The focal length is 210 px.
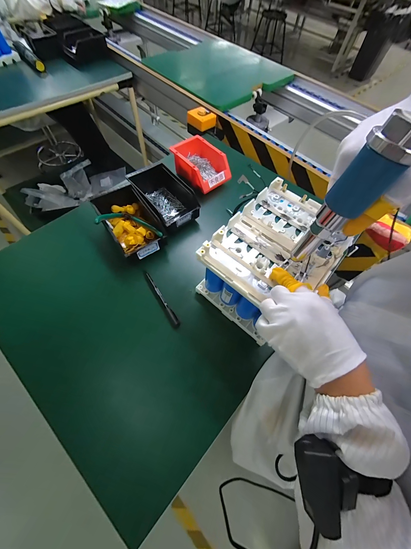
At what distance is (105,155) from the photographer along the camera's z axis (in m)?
1.694

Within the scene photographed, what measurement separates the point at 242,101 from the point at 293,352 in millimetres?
1134

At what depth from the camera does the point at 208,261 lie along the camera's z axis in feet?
1.053

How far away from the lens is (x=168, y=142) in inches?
67.48

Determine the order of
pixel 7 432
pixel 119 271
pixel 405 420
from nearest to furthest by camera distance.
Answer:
pixel 405 420
pixel 119 271
pixel 7 432

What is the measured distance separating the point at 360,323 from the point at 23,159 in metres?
2.753

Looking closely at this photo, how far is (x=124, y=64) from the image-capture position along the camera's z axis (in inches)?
42.47

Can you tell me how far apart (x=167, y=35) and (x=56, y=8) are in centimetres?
70.1

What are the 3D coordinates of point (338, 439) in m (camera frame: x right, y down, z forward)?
(0.130, 0.161, 0.201)

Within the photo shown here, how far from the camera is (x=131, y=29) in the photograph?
1.727 meters

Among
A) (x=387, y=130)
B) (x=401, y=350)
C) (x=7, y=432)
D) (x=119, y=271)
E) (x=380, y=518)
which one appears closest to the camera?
(x=387, y=130)

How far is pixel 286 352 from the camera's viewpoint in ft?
0.775

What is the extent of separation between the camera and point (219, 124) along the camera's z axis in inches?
31.88

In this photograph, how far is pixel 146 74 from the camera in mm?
999

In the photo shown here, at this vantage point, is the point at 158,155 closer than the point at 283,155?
No

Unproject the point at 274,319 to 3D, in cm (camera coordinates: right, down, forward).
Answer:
(8.2, 5.4, 24.7)

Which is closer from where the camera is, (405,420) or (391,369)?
(405,420)

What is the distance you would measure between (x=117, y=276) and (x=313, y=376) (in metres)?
0.434

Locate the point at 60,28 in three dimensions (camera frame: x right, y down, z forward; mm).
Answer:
(-749, -1271, 1088)

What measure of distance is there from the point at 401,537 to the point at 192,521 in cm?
106.0

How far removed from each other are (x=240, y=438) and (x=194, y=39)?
7.074 ft

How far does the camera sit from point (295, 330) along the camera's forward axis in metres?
0.227

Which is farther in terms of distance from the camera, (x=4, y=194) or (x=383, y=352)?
(x=4, y=194)
